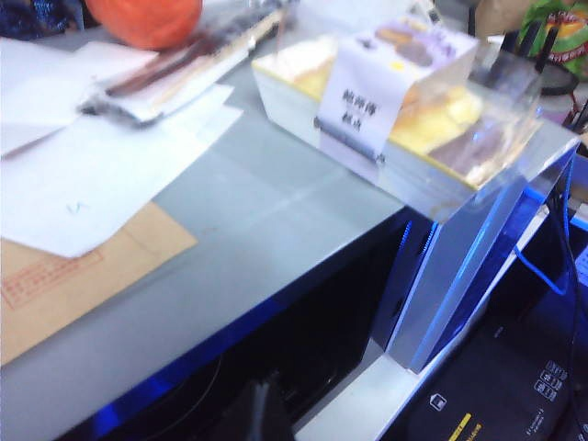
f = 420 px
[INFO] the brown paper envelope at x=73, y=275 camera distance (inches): 6.4
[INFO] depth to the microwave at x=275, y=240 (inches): 7.3
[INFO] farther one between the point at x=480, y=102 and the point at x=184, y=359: point at x=480, y=102
